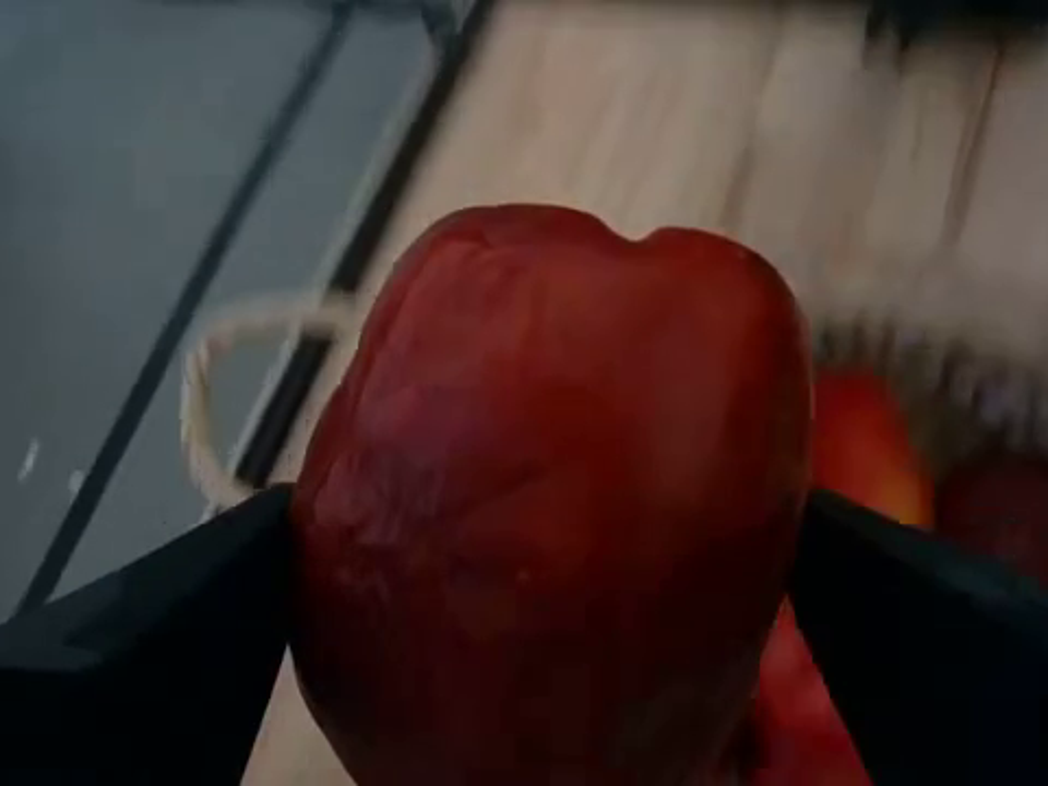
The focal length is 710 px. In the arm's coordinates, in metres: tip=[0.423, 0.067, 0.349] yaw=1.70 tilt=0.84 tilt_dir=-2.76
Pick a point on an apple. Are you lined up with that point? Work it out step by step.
Apple: pixel (544, 492)
Where the gripper would land if lowered straight down: (551, 523)
Offset right in the picture ≈ 0.005 m
Offset up in the picture ≈ -0.006 m (as if seen from straight overhead; perspective puts the point's pixel above the landing spot)
Picture right, in the arm's axes = (cos(yaw), sin(yaw)) = (cos(1.70), sin(1.70)) = (-0.129, 0.992)
Picture up, in the arm's axes = (-sin(yaw), cos(yaw)) = (-0.992, -0.129)
Move = offset right × picture right + offset up × picture up = 0.005 × (-0.129, 0.992) + (-0.006) × (-0.992, -0.129) = (0.005, 0.006) m
New position = tip + move = (0.423, 0.067) + (0.005, 0.006) = (0.428, 0.073) m
Distance to move = √(0.005² + 0.006²) = 0.008 m
Lined up (within 0.02 m)? 0.008 < 0.02, so yes
